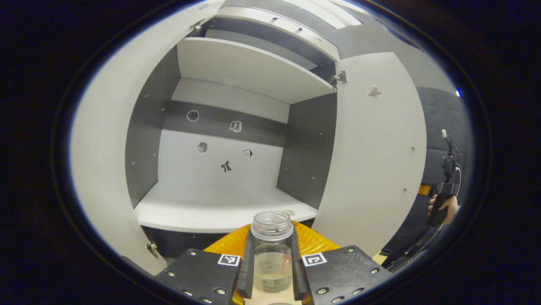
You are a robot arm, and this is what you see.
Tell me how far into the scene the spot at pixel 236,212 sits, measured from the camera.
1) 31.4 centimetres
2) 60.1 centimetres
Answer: 1
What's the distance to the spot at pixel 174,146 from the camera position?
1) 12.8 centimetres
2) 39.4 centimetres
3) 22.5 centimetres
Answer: 2
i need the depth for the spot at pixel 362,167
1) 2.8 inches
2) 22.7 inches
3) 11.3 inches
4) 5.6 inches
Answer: 3
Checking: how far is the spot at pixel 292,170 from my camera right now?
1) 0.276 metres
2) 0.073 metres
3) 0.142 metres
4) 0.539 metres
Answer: 4
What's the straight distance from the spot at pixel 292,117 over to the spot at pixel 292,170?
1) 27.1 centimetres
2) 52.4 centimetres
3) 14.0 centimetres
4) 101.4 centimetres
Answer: 1
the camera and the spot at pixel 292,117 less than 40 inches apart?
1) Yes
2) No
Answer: 1
